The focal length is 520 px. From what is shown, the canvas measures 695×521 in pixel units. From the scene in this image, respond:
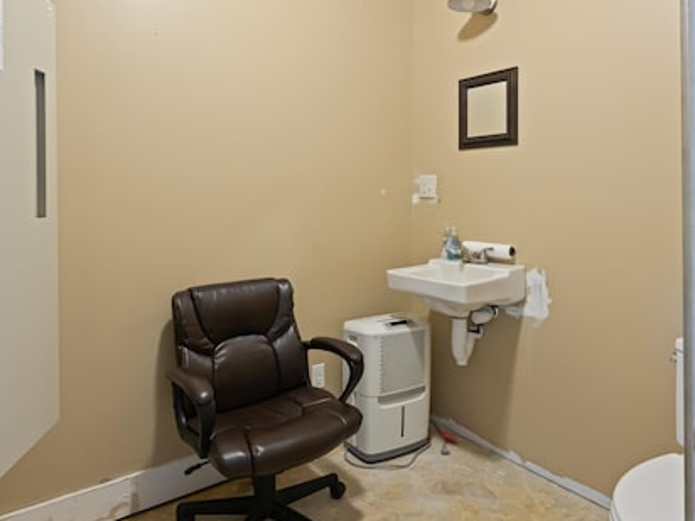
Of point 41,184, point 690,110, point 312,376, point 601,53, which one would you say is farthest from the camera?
point 312,376

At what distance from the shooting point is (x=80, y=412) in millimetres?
2071

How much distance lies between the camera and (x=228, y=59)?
223 cm

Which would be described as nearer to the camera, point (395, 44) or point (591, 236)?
point (591, 236)

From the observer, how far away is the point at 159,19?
206cm

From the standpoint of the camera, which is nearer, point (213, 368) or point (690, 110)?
point (690, 110)

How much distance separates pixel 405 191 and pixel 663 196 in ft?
4.46

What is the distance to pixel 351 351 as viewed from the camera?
2.11 m

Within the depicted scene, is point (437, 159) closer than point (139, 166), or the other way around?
point (139, 166)

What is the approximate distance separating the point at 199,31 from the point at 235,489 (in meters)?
1.96

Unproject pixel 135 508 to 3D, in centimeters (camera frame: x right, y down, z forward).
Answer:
(-82, 96, 219)

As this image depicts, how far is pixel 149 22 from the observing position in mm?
2038

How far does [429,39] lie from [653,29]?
1205mm

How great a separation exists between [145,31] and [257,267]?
42.8 inches

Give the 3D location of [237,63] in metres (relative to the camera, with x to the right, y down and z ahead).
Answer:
(-0.49, -0.88, 2.25)

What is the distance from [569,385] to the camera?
2.18 meters

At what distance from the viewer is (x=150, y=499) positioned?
2225 mm

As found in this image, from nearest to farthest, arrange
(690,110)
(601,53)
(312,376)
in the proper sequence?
(690,110), (601,53), (312,376)

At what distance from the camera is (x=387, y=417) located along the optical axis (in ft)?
8.14

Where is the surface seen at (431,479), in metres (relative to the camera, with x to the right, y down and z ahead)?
(0.37, 0.95, 2.34)

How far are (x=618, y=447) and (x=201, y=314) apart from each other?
171 cm

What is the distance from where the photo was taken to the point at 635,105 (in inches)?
71.7

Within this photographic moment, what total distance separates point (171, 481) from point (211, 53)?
180 cm
